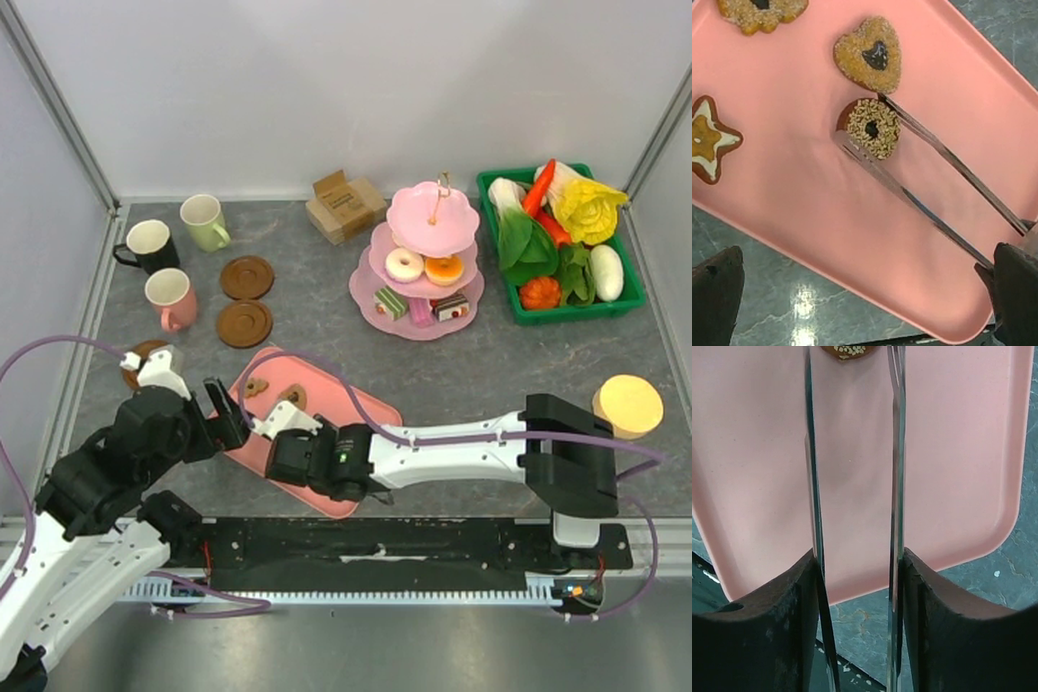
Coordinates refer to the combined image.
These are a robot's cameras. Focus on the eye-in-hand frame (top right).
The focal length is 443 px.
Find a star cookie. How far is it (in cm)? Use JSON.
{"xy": [697, 140], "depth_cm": 25.4}
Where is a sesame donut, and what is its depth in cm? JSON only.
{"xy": [871, 129], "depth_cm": 30.3}
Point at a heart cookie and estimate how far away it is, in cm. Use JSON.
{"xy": [869, 52], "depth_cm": 30.4}
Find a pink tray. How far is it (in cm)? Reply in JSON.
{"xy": [957, 212], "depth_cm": 35.9}
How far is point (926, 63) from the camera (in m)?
0.34
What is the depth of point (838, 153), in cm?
31.0
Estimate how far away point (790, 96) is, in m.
0.29
